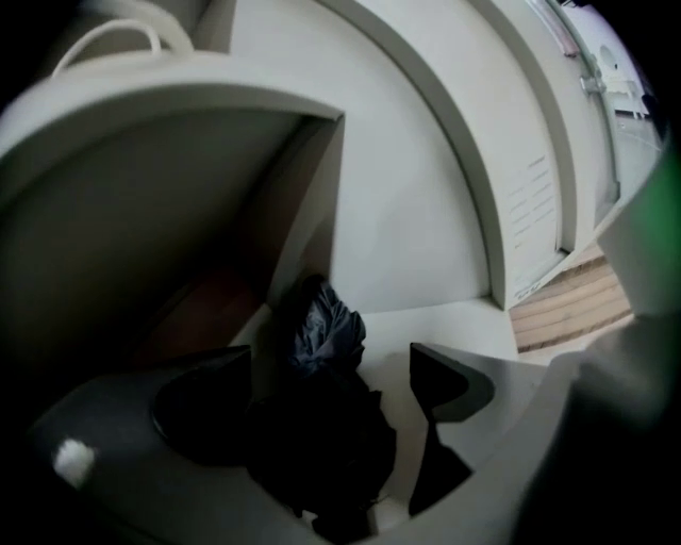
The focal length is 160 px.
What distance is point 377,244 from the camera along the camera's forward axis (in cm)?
14.6

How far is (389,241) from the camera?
0.464 feet

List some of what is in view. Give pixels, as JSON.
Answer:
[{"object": "pale grey locker compartment floor", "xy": [436, 320]}]
